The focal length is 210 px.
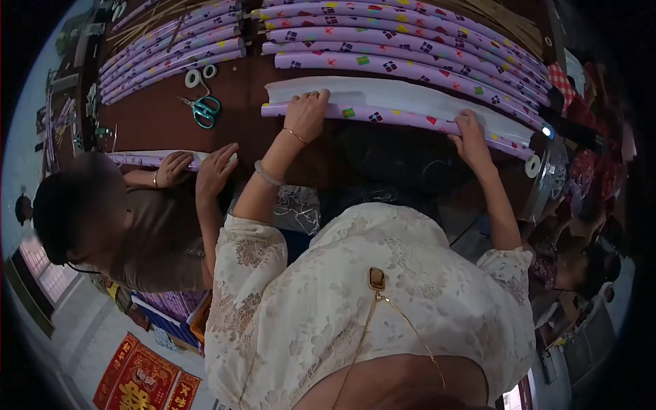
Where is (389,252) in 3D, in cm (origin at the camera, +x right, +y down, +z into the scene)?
(7.8, 5.0, 22.8)

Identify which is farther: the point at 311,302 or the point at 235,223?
the point at 235,223

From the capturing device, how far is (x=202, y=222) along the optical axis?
442mm

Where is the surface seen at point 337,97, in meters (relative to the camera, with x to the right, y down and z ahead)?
(0.032, -0.226, 0.381)

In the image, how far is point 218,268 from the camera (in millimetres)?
267

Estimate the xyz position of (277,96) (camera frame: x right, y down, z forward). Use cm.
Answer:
(-9.5, -24.4, 40.2)

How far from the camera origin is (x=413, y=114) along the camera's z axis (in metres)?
0.363

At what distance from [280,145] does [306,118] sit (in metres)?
0.067

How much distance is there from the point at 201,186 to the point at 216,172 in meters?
0.055

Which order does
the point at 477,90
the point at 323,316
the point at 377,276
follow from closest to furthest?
the point at 323,316
the point at 377,276
the point at 477,90

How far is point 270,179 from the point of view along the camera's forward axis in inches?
13.58

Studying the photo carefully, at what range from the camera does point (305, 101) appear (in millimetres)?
340

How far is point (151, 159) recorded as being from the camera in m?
0.515

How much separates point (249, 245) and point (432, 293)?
0.854ft

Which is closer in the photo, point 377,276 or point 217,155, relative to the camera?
point 377,276

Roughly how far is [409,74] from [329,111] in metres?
0.185

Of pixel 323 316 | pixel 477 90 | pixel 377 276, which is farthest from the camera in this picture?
pixel 477 90

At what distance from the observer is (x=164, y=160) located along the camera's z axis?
480mm

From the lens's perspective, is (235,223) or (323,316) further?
(235,223)

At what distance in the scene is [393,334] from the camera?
15.6 cm

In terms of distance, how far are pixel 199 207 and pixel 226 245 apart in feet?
0.682

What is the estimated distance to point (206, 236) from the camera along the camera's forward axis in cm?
44.7

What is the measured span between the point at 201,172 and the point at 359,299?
16.69 inches
